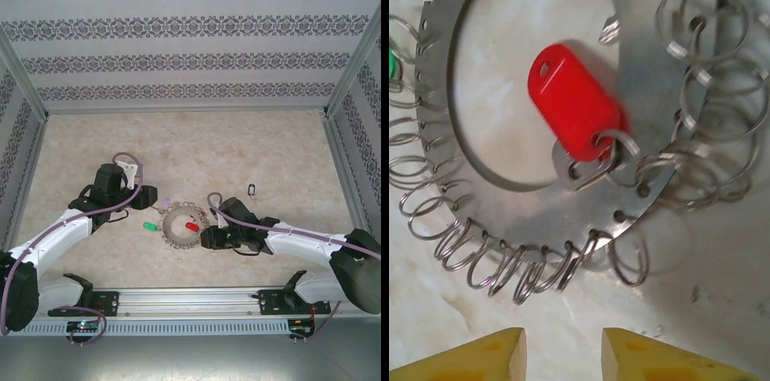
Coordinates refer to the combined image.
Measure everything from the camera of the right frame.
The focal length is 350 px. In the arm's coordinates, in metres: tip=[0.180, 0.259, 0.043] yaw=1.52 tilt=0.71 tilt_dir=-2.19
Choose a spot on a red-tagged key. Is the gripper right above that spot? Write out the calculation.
Red-tagged key: at (573, 101)
Going straight down, the gripper lands at: (622, 307)
Offset right in the image: about -0.011 m
Offset up in the image: about 0.068 m
Image right, in the arm's axes = (cos(yaw), sin(yaw)) = (cos(1.52), sin(1.52)) = (0.051, 0.999)
Image up, in the arm's axes = (-sin(yaw), cos(yaw)) = (-0.999, 0.051)
Move = offset right * image right + offset up * image up = -0.011 * (0.051, 0.999) + 0.068 * (-0.999, 0.051) = (-0.068, -0.008) m
Goal = tip + move = (0.180, 0.259) + (-0.068, -0.008) = (0.112, 0.251) m
Distance to move = sqrt((-0.068)^2 + (-0.008)^2) = 0.068 m
Lined up (within 0.02 m)? 0.068 >= 0.02, so no
